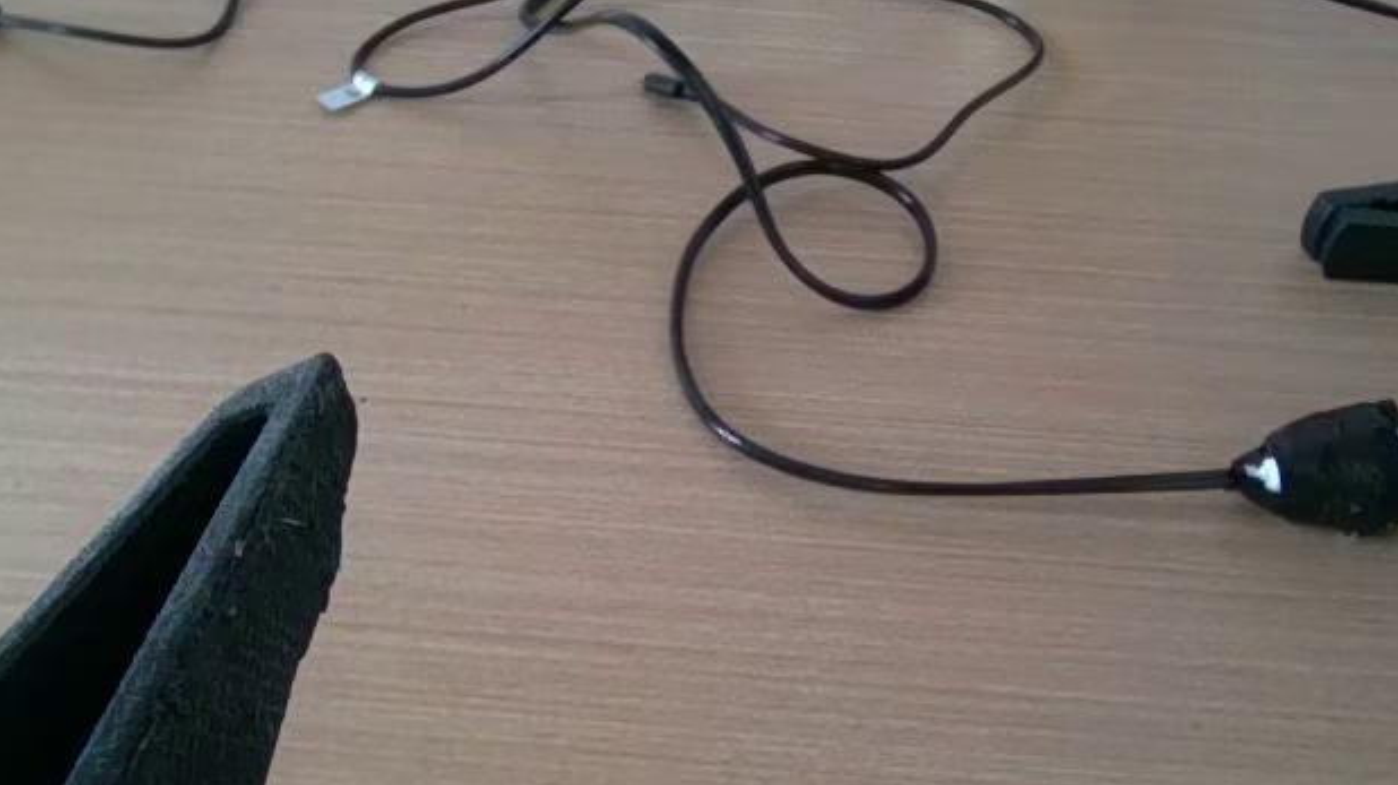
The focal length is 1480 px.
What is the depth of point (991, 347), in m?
0.408
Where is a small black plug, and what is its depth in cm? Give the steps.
Location: (1338, 471)
Opposite edges: (1317, 415), (1346, 532)
Span in the image = √((1346 − 1317)² + (532 − 415)²) = 121 px
Physical span ≈ 2.9 cm
Distance = focal length × physical span / span in the image = 1480 × 2.9 / 121 = 35.5 cm
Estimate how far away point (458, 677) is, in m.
0.330
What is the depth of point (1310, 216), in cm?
43.1
